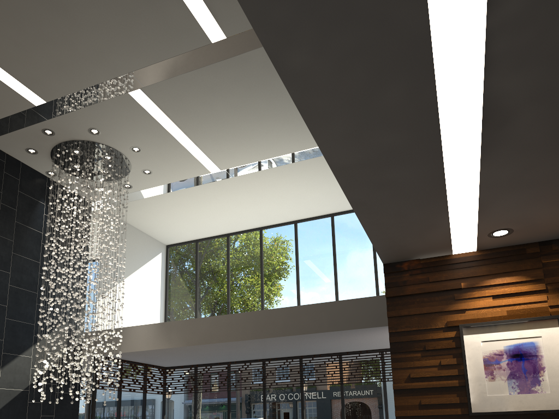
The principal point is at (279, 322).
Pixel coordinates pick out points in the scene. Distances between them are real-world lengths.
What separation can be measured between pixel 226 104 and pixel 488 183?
497cm

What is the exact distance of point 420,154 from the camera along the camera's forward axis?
2.61 m

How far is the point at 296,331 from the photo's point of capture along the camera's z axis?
7.78 metres

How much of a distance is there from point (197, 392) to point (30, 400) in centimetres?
378

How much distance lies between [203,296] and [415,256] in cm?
774

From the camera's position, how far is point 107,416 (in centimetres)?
942

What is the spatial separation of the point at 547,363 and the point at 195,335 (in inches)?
236

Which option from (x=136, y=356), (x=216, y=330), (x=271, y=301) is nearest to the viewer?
(x=216, y=330)

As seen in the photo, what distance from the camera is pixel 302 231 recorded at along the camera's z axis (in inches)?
421

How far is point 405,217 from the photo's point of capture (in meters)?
3.42

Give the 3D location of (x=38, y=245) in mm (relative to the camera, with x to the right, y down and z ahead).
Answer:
(-4245, -1362, 8291)

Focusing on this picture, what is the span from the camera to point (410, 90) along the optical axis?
6.92 ft

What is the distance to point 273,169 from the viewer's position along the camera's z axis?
862cm

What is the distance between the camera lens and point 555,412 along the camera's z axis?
3.63 m

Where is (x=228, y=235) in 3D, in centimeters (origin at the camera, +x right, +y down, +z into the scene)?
(-123, -209, 1138)

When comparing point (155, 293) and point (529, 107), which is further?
point (155, 293)

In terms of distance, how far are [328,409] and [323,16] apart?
854 cm

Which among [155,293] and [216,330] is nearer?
[216,330]

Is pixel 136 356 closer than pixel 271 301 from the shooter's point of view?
Yes

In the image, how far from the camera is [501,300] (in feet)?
13.0

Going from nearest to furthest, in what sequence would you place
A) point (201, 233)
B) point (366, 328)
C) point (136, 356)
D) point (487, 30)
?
point (487, 30) → point (366, 328) → point (136, 356) → point (201, 233)

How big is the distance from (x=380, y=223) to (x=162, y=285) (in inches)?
354

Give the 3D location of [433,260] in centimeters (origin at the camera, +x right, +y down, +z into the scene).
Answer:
(139, -56, 425)
